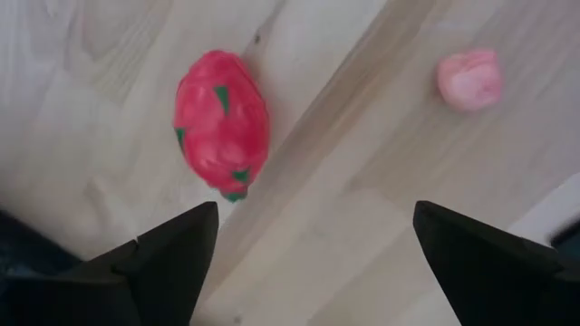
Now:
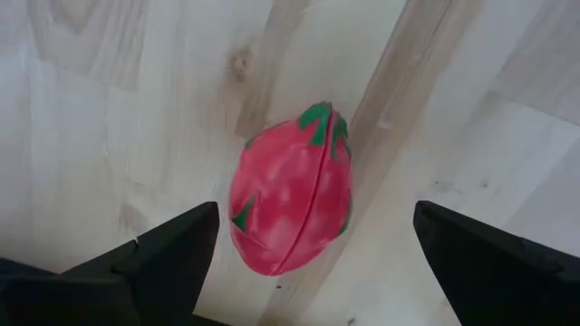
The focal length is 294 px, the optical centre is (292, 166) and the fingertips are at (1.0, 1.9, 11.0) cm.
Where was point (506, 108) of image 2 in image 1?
[365, 192]
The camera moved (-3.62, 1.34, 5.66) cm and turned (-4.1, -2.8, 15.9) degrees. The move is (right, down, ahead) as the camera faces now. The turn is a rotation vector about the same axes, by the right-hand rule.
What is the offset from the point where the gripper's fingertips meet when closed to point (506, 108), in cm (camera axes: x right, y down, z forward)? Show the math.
Match in image 1: (365, 192)
Lens distortion: small
Corrected for the turn = (365, 192) rotated by (4.1, 2.8, -15.9) degrees = (382, 148)
Shift in x = 382 − 506 = -124 px
Pixels from centre = 382 − 292 = 90 px
Depth = (focal length × move right − pixels from centre × move ahead) ÷ shift = (294 × (-3.62) − 90 × 5.66) ÷ (-124) = (-1064.28 − 509.4) ÷ (-124) = -1573.68 ÷ (-124) = 12.7 cm
Right of the camera ≈ 9.4 cm
Down from the camera ≈ -2.5 cm
Offset = (right, down, depth) − fingertips = (9.4, -2.5, 12.7) − (1.0, 1.9, 11.0) = (8.4, -4.4, 1.7) cm
Would the fingertips close on that exact spot? no
